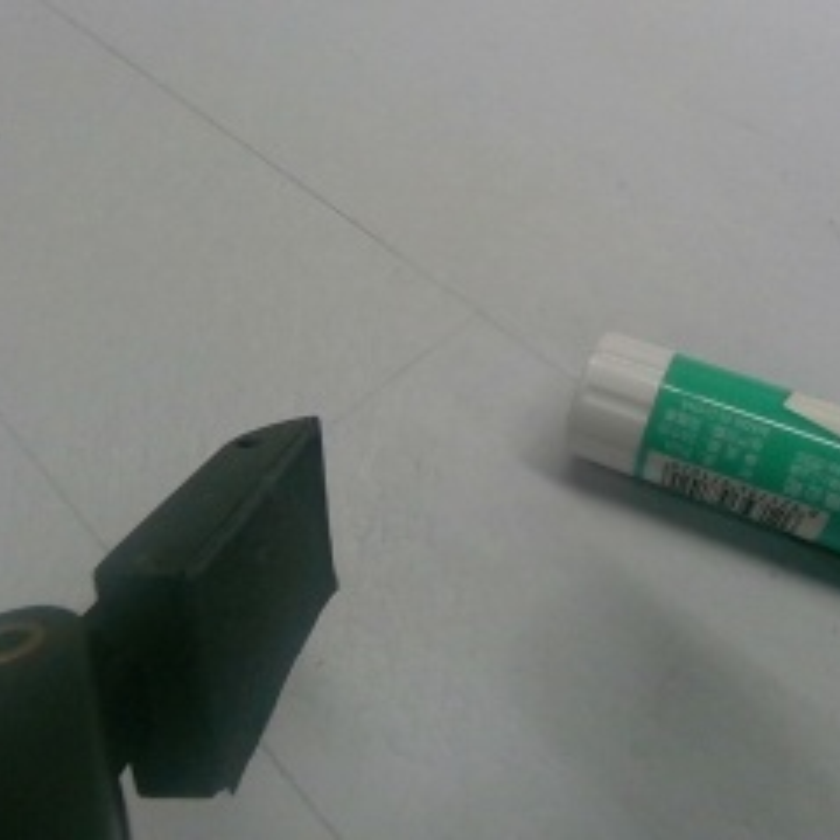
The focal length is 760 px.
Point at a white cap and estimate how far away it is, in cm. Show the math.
Position in the image: (624, 365)
Opposite edges: (593, 461), (637, 339)
Span in pixels = √((637 − 593)² + (461 − 339)²) = 130 px
Physical span ≈ 2.5 cm
Depth = focal length × physical span / span in pixels = 760 × 2.5 / 130 = 14.6 cm
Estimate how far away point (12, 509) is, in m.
0.149
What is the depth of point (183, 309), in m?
0.180
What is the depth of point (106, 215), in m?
0.200
